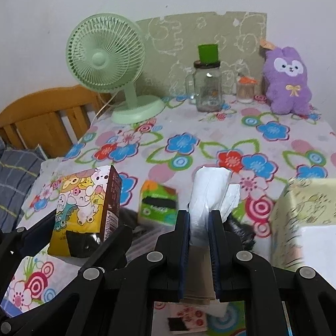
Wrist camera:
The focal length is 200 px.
Prompt: How far does the white tissue wad at 211,190 lie from the point of view of this shot?
Response: 13.2 centimetres

Prompt: How far from the camera would you say the surface at 314,201 is?
Response: 19.8 centimetres

Prompt: What is the range offset of the surface at 49,67 behind the surface at 101,182?
Response: 54.5 centimetres

Prompt: Is the surface at 60,177 farther from the camera than the surface at 117,30, or is it the other way around?
Response: The surface at 60,177

Prompt: For the log: distance between the surface at 60,177 and the white tissue wad at 211,190?
Response: 42.9 centimetres

Prompt: Estimate how far from the lens the surface at 195,189 is.
Response: 14.0 centimetres

Prompt: Next, the distance between the surface at 49,67 and the surface at 117,30.
Response: 52.2 centimetres

Prompt: So how far away from us is the surface at 156,108 in this picture?
Response: 59.6 centimetres

